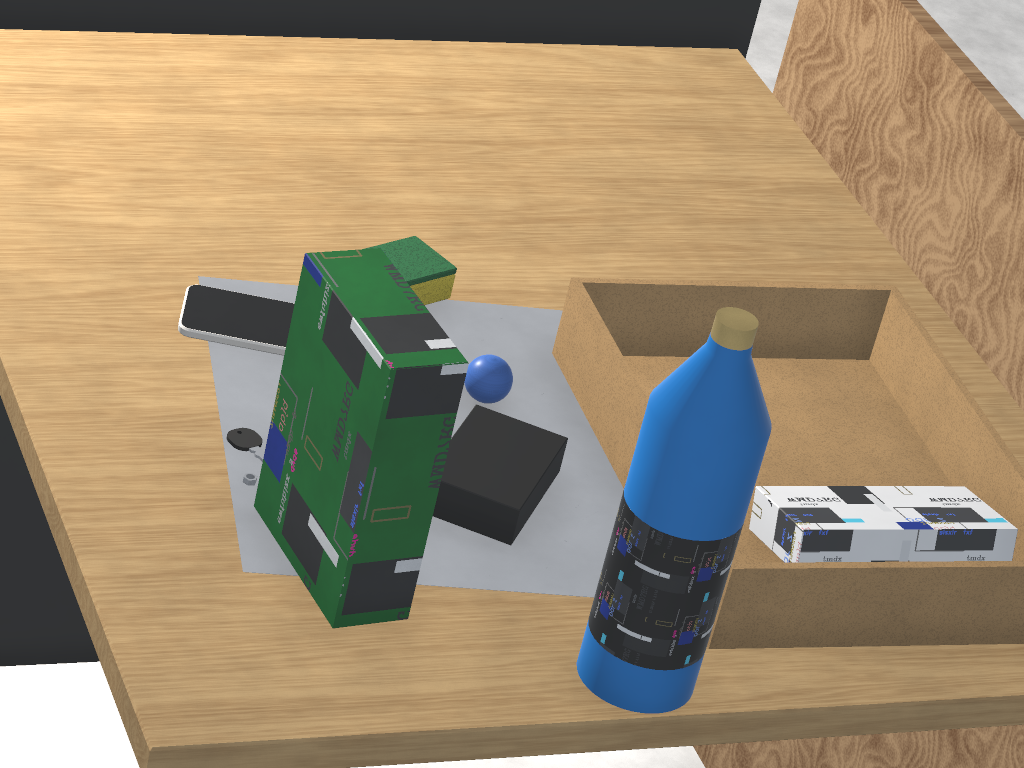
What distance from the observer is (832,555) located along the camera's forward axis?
252.4cm

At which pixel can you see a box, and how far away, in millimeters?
[879, 524], 2541 millimeters

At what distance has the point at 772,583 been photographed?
243.9 centimetres

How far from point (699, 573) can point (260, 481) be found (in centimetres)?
36.4

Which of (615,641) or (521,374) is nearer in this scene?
(615,641)

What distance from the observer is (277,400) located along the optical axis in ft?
7.993

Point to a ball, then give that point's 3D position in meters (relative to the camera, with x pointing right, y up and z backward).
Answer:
(488, 379), at (-0.019, 0.004, -2.656)

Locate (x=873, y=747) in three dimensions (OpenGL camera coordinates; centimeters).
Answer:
(35.6, -35.8, -324.2)

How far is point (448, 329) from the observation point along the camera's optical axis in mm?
2767

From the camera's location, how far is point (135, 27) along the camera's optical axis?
3099 millimetres

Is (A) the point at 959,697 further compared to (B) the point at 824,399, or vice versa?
(B) the point at 824,399

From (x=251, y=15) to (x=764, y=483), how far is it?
782mm

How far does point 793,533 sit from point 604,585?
22.8 cm

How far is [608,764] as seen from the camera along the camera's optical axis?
11.680 ft

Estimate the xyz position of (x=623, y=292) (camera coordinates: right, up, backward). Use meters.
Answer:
(0.093, 0.076, -2.746)

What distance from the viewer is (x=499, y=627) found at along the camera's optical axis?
7.964 feet

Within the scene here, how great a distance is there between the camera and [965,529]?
2556mm

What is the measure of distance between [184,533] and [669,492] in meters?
0.390

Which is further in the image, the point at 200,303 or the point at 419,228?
the point at 419,228
